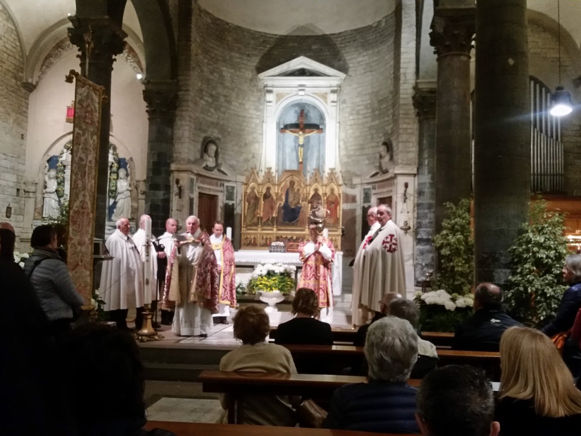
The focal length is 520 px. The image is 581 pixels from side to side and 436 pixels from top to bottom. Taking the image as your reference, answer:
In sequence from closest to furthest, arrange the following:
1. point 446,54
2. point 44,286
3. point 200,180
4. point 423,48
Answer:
1. point 44,286
2. point 446,54
3. point 423,48
4. point 200,180

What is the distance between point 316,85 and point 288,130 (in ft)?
6.34

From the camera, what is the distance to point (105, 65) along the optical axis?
10194 millimetres

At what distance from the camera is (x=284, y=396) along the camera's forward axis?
379cm

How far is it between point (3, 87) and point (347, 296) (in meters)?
12.6

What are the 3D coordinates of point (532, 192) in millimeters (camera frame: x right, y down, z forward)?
(6780, -711, 14673)

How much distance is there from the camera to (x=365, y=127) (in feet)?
58.8

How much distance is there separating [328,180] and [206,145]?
13.6 ft

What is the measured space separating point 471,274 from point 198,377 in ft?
20.3

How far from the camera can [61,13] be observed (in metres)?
17.4

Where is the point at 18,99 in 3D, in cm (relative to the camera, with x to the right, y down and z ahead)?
(-899, -391, 1725)

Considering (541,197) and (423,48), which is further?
(423,48)

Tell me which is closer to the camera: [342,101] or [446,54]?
[446,54]

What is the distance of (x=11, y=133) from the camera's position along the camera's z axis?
666 inches

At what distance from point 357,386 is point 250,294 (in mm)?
9806

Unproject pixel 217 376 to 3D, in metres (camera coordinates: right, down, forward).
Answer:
(-0.45, 0.97, 3.20)

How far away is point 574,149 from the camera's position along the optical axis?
15.0 metres

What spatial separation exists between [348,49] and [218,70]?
15.7 ft

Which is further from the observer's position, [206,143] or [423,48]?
[206,143]

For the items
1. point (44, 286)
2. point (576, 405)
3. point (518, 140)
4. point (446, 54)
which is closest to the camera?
point (576, 405)

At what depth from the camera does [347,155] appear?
1835 cm

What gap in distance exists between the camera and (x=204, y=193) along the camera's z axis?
54.8ft

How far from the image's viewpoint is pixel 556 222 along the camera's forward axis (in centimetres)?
634
